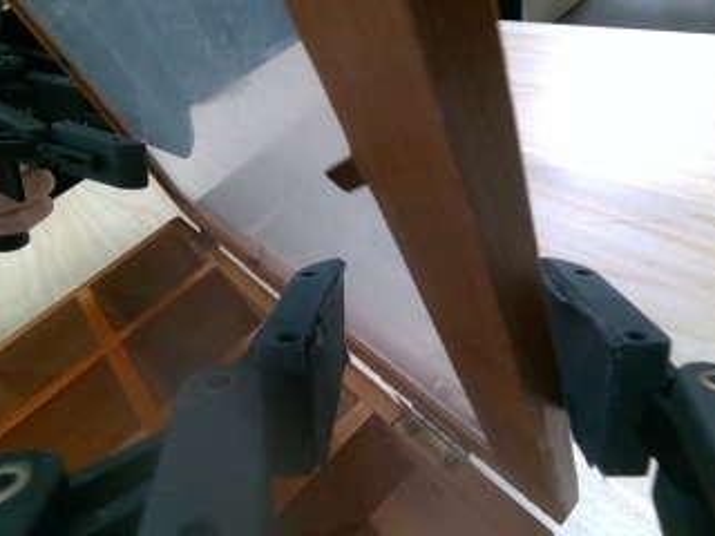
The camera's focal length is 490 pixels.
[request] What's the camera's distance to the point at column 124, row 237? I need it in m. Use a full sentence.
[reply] From the viewpoint of this photo, the point at column 124, row 237 is 0.422 m away.
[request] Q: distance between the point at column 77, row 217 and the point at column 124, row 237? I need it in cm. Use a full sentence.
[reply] The actual distance between the point at column 77, row 217 and the point at column 124, row 237 is close to 9.8 cm.
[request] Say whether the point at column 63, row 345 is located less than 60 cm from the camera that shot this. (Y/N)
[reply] Y
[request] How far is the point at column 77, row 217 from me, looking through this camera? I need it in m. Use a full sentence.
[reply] The point at column 77, row 217 lies at roughly 0.484 m from the camera.
